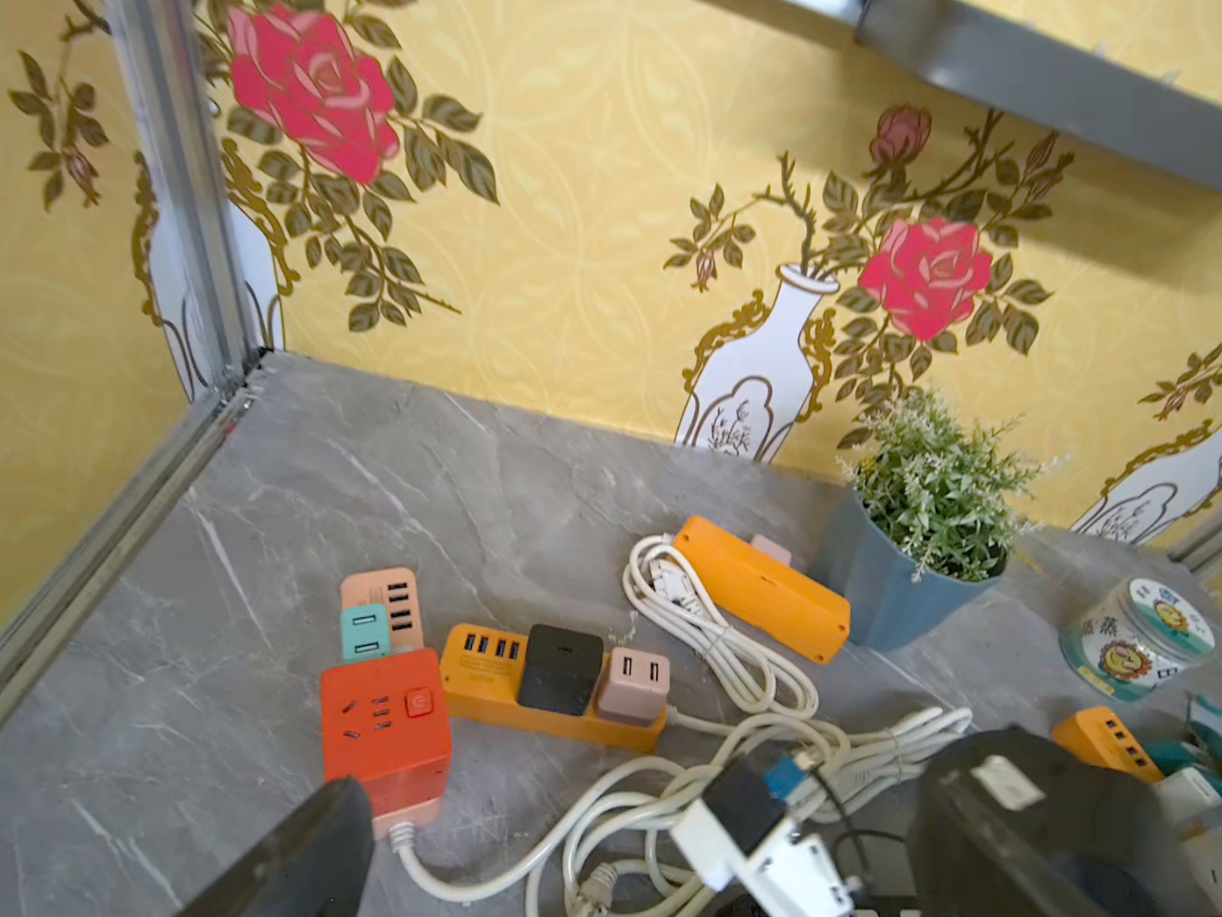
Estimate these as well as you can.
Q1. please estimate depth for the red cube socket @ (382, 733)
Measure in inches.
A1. 11.7

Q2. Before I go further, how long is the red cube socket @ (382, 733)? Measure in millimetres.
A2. 85

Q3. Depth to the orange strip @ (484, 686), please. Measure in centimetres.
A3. 39.2

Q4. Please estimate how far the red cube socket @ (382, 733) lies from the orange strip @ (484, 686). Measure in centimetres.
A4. 9.9

